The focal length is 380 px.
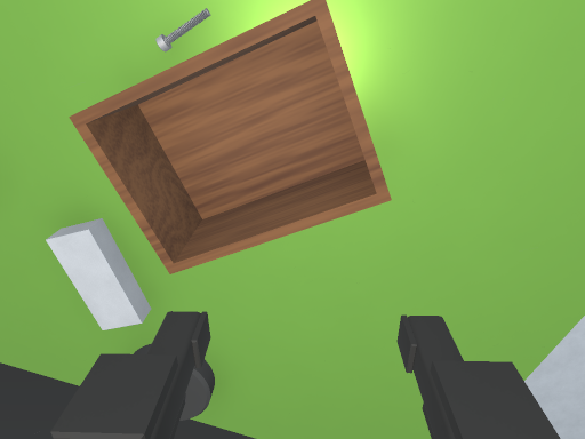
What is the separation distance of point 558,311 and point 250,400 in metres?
0.30

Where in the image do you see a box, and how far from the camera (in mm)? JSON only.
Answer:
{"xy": [99, 273], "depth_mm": 308}

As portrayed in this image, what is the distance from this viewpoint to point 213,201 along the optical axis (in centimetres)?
29.3

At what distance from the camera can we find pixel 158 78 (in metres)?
0.19

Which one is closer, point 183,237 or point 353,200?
point 353,200

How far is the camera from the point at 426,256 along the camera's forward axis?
0.996 feet

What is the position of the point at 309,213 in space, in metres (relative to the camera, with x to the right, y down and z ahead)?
(0.010, -0.004, 0.226)

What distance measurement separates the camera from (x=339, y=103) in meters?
0.25

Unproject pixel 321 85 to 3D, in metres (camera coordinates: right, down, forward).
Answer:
(0.019, -0.089, 0.250)

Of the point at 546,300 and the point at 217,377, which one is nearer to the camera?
the point at 546,300

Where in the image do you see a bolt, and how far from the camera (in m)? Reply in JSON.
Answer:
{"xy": [181, 31], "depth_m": 0.238}

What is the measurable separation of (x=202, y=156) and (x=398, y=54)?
15.1 centimetres

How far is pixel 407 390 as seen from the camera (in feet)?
1.22

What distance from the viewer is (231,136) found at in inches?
10.61

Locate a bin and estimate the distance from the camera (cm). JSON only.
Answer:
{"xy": [240, 142], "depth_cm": 27.1}

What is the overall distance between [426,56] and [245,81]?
119mm

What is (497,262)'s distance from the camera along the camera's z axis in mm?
301

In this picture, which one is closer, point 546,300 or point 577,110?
point 577,110

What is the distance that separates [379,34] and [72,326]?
370mm

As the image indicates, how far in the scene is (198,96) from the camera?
10.19 inches
